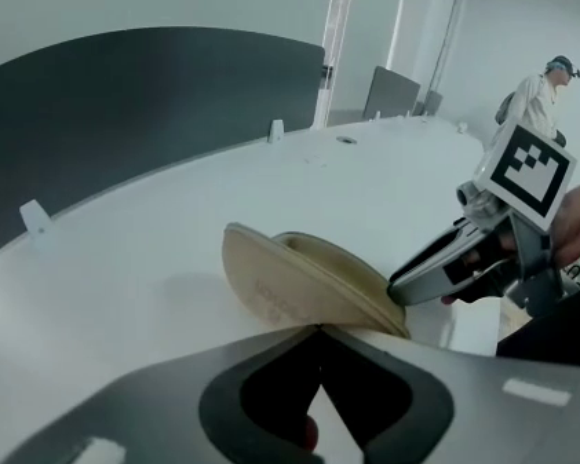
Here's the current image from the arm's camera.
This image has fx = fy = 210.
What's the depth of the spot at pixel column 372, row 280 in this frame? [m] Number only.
0.183

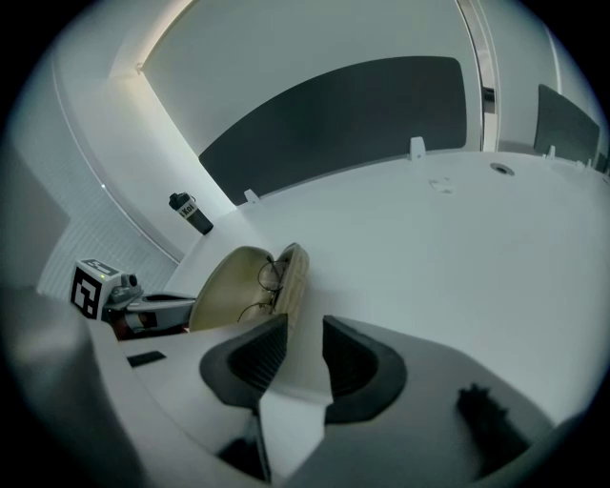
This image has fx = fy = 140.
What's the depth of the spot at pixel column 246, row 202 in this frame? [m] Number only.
0.521

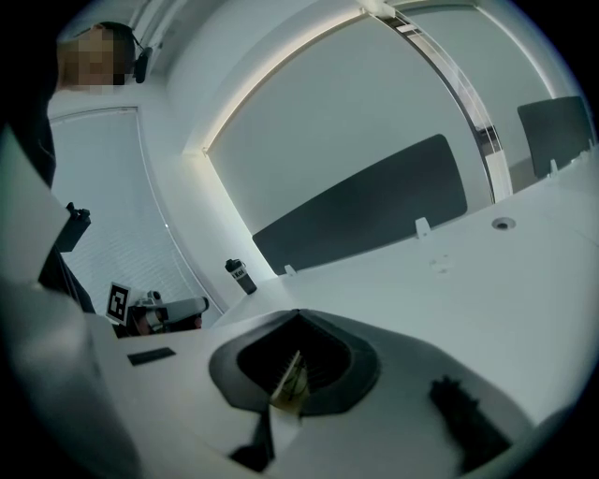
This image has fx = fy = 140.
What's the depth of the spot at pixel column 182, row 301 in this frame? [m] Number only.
0.175

